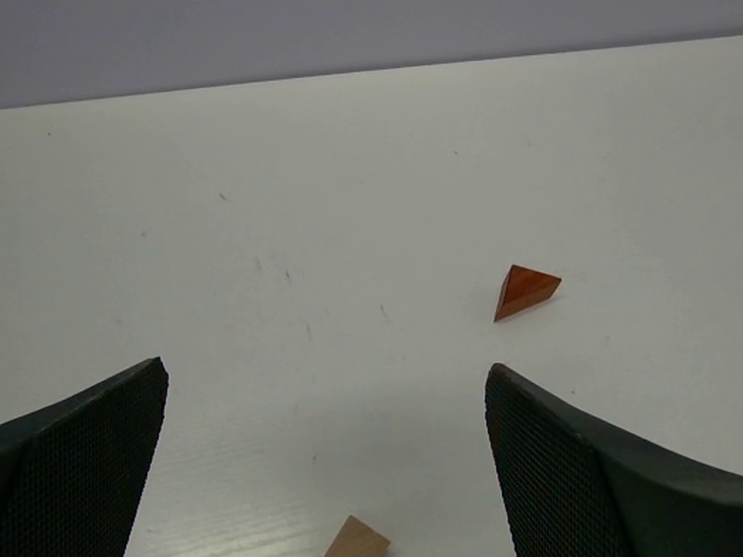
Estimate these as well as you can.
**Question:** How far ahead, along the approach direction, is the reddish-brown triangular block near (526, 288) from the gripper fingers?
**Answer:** That'd be 21.6 centimeters.

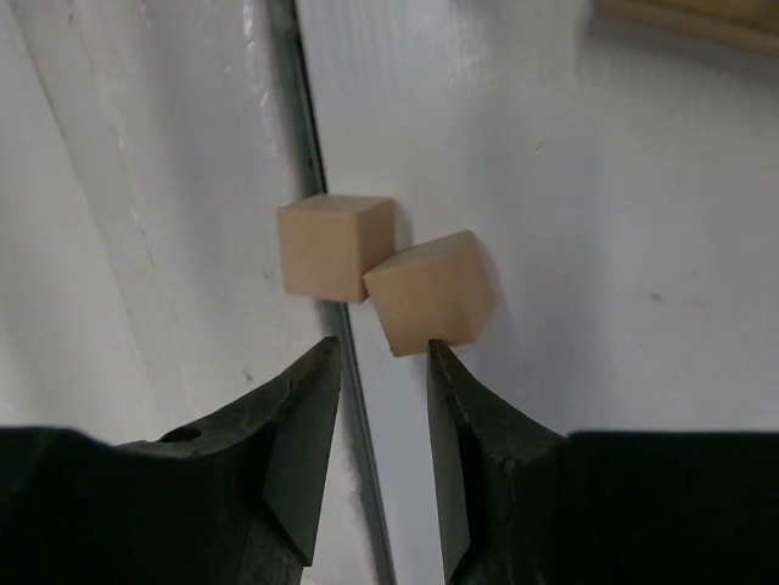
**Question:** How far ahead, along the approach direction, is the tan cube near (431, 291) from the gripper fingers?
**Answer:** That'd be 1.1 centimeters.

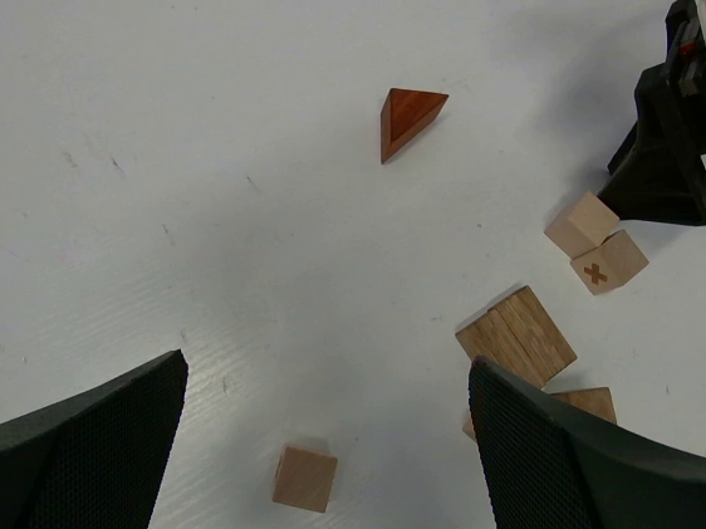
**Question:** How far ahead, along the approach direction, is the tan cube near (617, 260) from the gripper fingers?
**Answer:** That'd be 15.4 centimeters.

